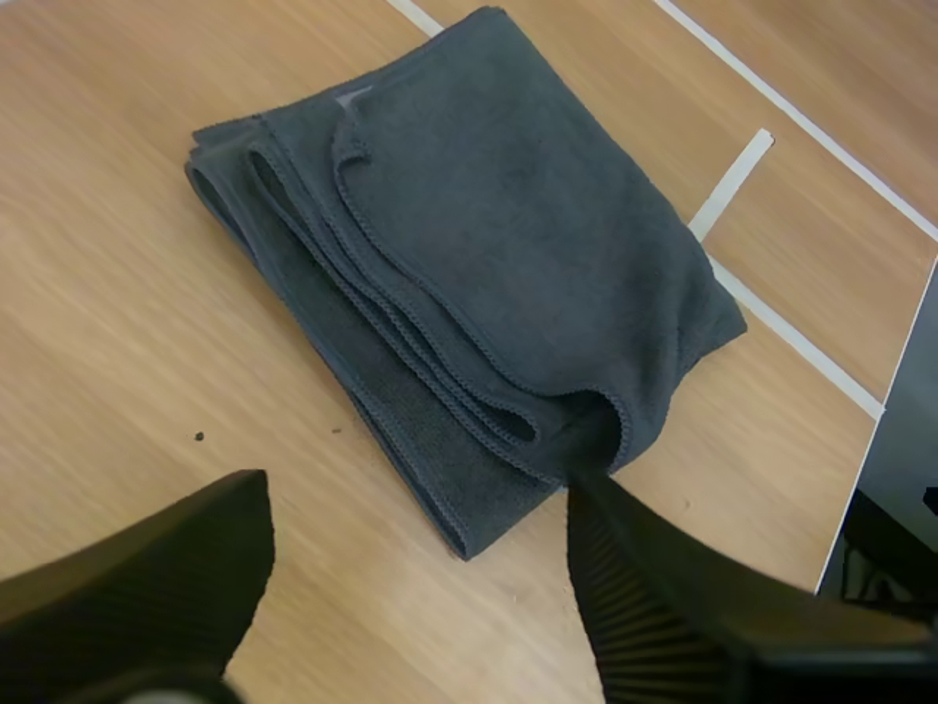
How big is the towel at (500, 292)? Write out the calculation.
Real span ≈ 20.4 cm
Edges: (349, 81), (623, 464)
Apparent span = √((623 - 349)² + (464 - 81)²) = 471 px
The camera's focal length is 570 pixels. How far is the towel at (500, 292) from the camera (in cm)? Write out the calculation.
Distance from the camera = focal length · real span / apparent span = 570 · 20.4 / 471 = 24.7 cm
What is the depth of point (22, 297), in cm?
19.7
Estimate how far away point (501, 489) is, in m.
0.22
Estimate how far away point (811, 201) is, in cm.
35.9
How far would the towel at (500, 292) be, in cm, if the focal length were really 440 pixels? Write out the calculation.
Distance from the camera = focal length · real span / apparent span = 440 · 20.4 / 471 = 19.1 cm
